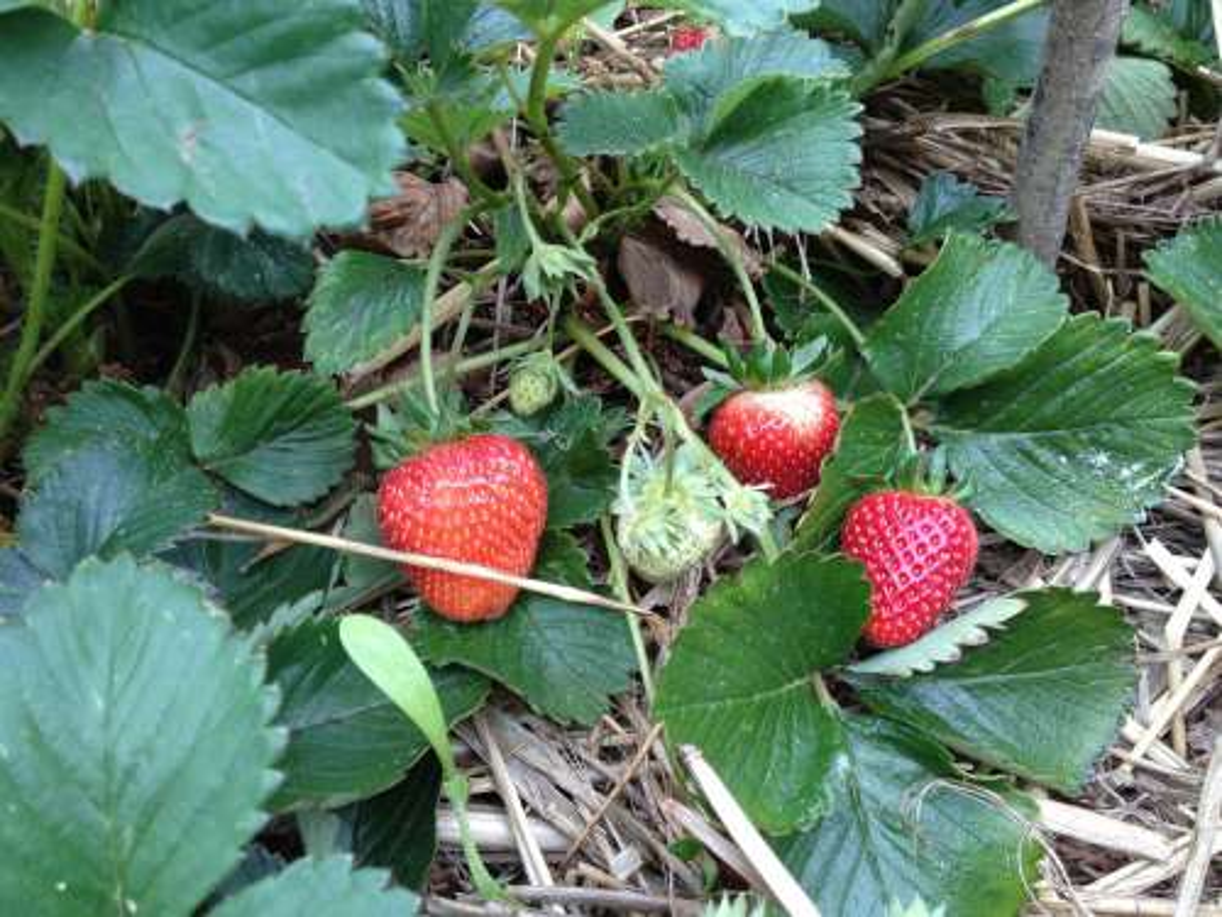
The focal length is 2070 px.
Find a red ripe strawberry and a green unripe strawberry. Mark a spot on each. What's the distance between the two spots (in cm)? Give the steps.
Red ripe strawberry: at (468, 519), depth ≈ 42.7 cm
Green unripe strawberry: at (668, 514), depth ≈ 43.0 cm
Offset across the image ≈ 4.1 cm
Depth offset = 43.0 − 42.7 = 0.3 cm
Straight-line distance = √(offset across the image² + depth offset²) = √(4.1² + 0.3²) = 4.1 cm
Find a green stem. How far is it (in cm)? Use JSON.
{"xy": [431, 297], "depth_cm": 44.9}
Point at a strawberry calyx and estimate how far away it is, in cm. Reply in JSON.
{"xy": [763, 370], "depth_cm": 45.9}
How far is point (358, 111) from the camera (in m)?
0.356
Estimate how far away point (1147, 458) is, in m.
0.460
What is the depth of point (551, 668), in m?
0.429
